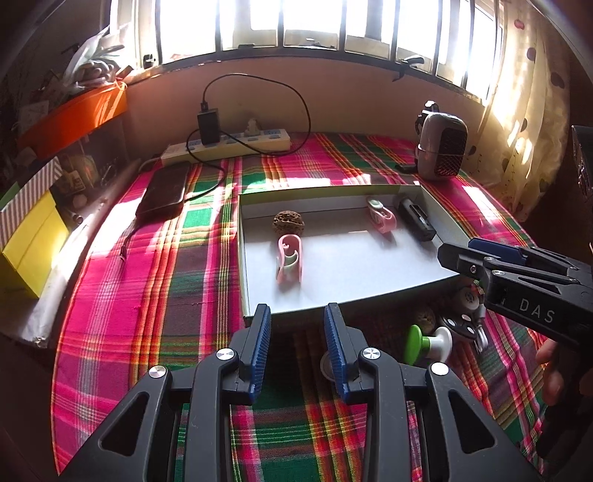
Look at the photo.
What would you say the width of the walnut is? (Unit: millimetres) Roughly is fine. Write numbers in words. Thirty-one millimetres
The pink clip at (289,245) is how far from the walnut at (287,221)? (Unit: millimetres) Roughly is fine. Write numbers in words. Twenty-three millimetres
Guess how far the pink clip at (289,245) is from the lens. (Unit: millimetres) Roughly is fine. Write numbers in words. Two hundred twenty-one millimetres
